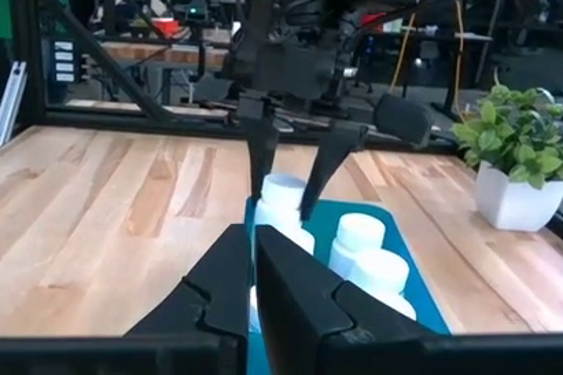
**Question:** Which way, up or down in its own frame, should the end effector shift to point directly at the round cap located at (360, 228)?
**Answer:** In gripper coordinates, the vertical direction toward the round cap located at (360, 228) is down.

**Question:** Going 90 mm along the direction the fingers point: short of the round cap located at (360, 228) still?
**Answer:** yes

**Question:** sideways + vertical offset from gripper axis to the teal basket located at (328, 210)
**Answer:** It's 100 mm right and 142 mm down in the gripper's frame.

